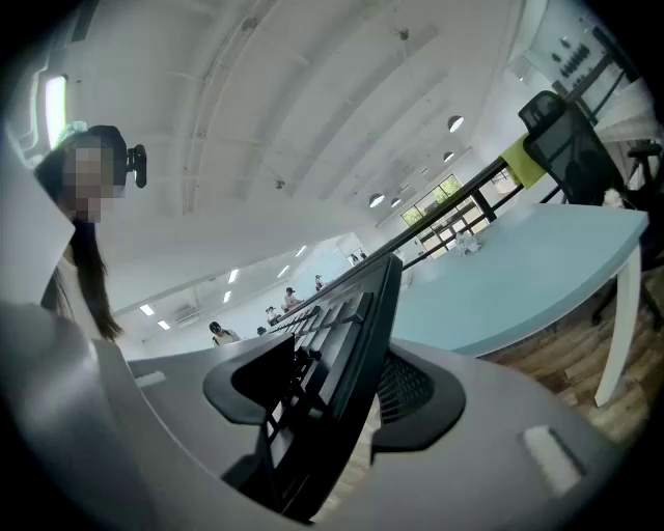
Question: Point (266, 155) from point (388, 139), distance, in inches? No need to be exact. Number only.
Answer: 128

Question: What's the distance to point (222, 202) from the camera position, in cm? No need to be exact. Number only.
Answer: 272

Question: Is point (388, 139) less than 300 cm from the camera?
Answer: Nope.

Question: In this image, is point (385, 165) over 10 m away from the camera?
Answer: Nope.

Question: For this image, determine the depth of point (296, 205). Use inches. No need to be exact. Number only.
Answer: 159

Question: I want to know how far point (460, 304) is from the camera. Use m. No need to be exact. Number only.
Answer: 0.38

